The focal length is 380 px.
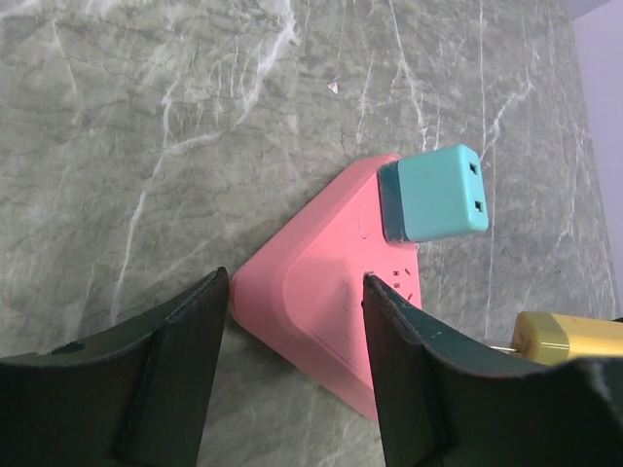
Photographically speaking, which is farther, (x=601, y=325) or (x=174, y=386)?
(x=601, y=325)

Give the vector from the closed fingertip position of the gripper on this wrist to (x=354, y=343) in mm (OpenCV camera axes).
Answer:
(25, 28, 12)

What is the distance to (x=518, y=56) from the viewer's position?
459 mm

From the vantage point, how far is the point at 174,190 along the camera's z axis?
16.6 centimetres

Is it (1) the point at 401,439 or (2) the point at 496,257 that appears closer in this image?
(1) the point at 401,439

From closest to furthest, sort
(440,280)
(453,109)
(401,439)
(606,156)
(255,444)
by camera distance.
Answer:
(401,439) < (255,444) < (440,280) < (453,109) < (606,156)

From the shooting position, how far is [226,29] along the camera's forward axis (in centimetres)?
19.4

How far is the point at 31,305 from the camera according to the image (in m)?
0.128

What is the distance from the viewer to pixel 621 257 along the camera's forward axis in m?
0.612

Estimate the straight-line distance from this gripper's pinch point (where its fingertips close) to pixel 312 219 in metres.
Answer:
0.033

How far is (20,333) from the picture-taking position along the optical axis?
0.126m

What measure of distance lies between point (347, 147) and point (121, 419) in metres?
0.202

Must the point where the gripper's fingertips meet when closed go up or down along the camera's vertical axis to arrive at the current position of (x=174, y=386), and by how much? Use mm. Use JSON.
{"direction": "down", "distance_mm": 20}

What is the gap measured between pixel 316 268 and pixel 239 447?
9.1 cm

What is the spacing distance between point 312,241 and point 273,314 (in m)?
0.033

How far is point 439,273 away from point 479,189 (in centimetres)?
12.3

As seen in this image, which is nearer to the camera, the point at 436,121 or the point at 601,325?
the point at 601,325

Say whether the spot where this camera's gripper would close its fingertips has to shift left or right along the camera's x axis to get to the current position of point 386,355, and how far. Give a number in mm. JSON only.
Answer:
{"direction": "right", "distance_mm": 26}

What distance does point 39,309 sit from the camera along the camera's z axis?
130 mm

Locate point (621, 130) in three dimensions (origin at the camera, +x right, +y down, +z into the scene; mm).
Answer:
(509, -172, 617)

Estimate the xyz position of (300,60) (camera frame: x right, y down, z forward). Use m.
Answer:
(-0.006, -0.104, 0.224)

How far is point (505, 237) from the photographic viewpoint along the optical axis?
367 mm

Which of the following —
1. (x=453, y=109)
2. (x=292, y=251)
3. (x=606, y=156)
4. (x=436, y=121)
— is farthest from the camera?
(x=606, y=156)

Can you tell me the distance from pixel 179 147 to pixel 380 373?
0.415 feet

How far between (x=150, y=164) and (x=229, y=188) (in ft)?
0.122

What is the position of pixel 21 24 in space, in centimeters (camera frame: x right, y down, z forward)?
(-10.5, -7.7, 13.8)

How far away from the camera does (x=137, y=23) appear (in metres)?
0.165
